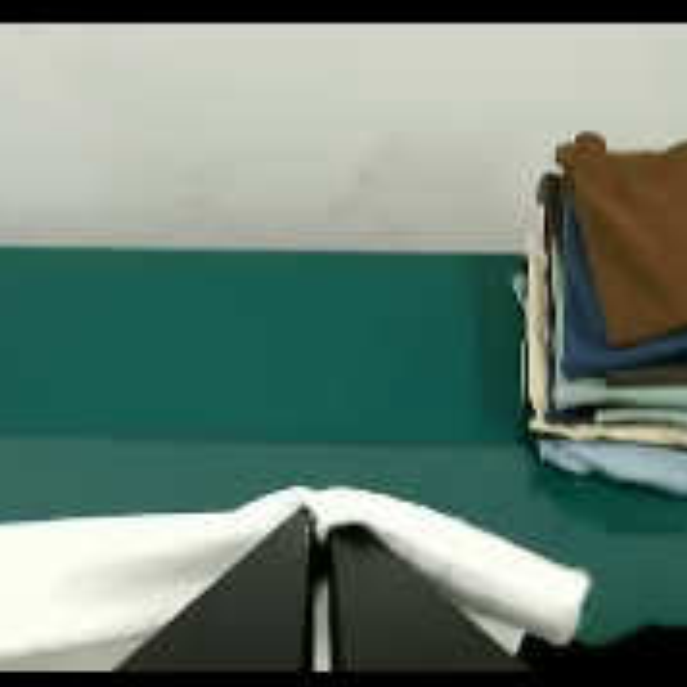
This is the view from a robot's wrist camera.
[request] At what distance from the camera does pixel 256,623 appear?
a. 2.8 cm
b. 11.2 cm
c. 5.6 cm
d. 1.4 cm
[reply] b
[request] At what distance from the camera does pixel 248,488 appear?
a. 133.2 cm
b. 77.0 cm
[reply] b
[request] At what distance from the camera does pixel 322,530 appear?
a. 15.1 cm
b. 61.5 cm
c. 30.4 cm
[reply] a
[request] At what distance from the camera does pixel 256,584 appear?
a. 24.9 cm
b. 12.5 cm
[reply] b
[request] At what distance from the camera does pixel 287,565 appear?
a. 8.5 cm
b. 13.3 cm
c. 20.8 cm
d. 5.4 cm
[reply] b
[request] At what distance from the camera does pixel 623,468 appear?
a. 47.7 cm
b. 201.7 cm
c. 77.2 cm
d. 124.8 cm
[reply] c
[request] what is distance of pixel 268,592 to the camera
a. 18.7 cm
b. 8.0 cm
c. 5.3 cm
d. 12.3 cm
[reply] d
